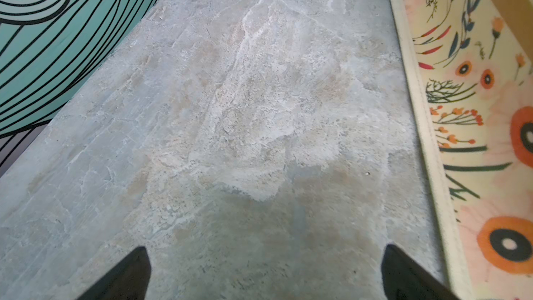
**Question:** How far is the floral cloth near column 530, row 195 beyond where the jaws currently end, along the gripper axis?
**Answer:** ~37 mm

**Question:** Where does the floral cloth sit, left or right, with respect to the gripper?
**Answer:** right

